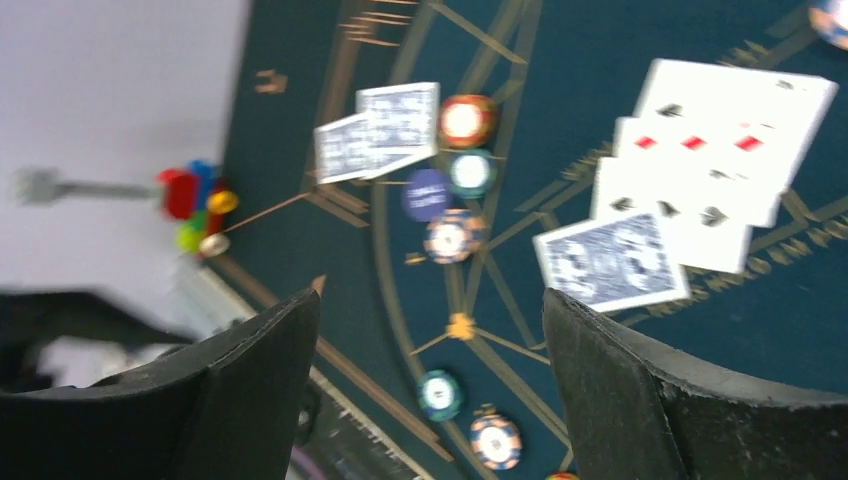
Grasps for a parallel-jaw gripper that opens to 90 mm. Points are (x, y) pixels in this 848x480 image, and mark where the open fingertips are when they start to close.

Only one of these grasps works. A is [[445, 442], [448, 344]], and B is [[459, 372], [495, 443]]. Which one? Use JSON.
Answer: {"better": "A", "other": "slips"}

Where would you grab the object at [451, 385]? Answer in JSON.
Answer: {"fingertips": [[430, 358], [461, 426]]}

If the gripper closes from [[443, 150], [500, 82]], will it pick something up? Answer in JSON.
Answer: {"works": true}

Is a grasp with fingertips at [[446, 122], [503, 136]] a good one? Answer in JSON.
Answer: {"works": true}

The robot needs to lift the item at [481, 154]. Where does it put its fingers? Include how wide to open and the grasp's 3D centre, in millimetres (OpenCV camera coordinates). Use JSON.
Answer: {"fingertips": [[461, 201], [496, 93]], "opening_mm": 90, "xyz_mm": [38, -79, 355]}

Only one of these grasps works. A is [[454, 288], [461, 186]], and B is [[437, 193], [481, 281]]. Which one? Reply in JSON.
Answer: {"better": "B", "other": "blocked"}

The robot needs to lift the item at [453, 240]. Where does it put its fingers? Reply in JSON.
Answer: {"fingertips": [[419, 225], [502, 251]]}

